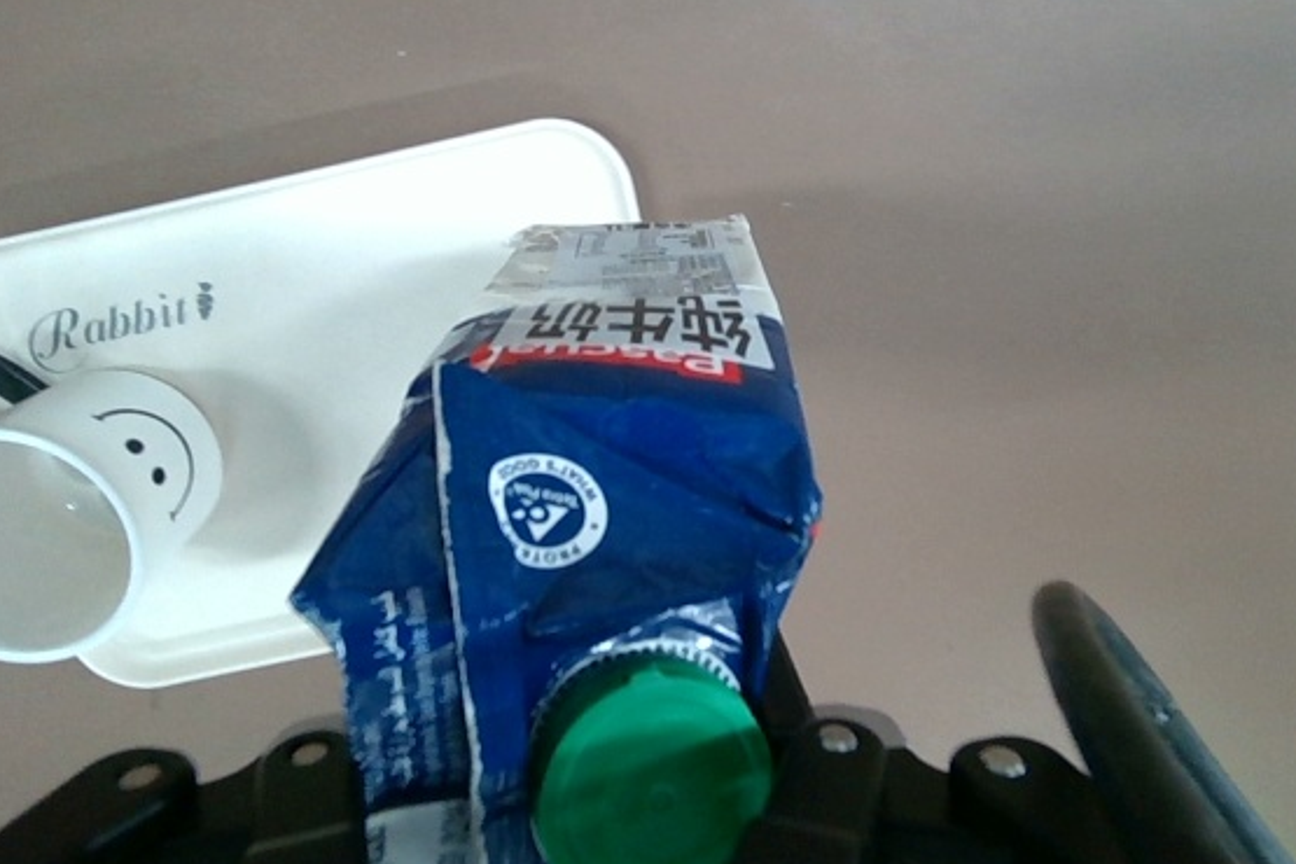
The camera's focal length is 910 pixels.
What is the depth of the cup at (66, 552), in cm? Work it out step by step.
Actual size: about 11.1 cm
Edge pixels: (66, 377), (66, 657)
Size in the image = 657 - 377 = 280 px
Distance = focal length * actual size / size in the image = 910 * 11.1 / 280 = 36.1 cm
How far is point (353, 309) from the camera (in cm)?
39.5
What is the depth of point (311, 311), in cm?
39.4
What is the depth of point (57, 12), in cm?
36.3
